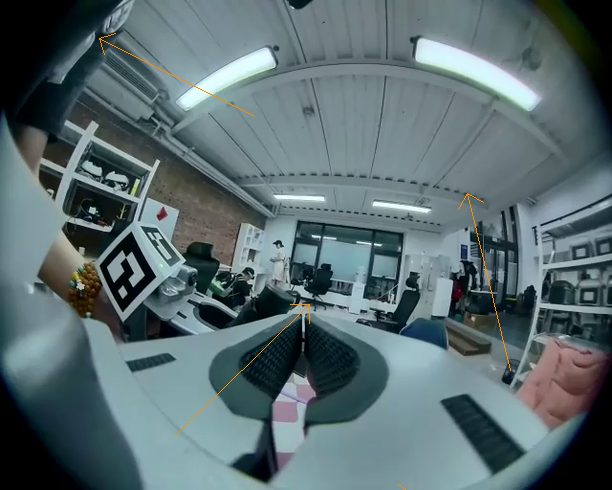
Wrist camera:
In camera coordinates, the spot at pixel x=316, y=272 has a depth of 4.00 meters.
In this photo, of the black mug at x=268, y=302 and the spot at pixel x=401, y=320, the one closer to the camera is the black mug at x=268, y=302.
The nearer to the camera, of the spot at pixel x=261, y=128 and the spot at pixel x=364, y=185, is the spot at pixel x=261, y=128.
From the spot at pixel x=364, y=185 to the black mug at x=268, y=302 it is 2.92 meters.
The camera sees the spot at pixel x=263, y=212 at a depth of 4.63 meters.
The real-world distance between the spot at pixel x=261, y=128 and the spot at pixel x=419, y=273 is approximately 4.78 meters.
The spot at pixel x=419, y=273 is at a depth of 3.29 meters.
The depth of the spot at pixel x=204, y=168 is 2.32 meters.
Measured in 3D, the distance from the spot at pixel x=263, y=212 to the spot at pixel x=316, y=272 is 2.57 meters.
